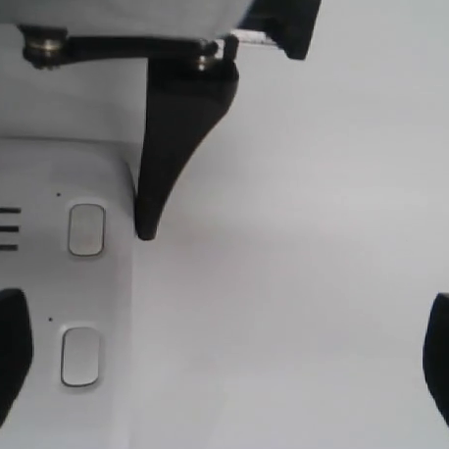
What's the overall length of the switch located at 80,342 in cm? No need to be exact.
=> 2 centimetres
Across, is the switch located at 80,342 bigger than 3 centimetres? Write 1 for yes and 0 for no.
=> 0
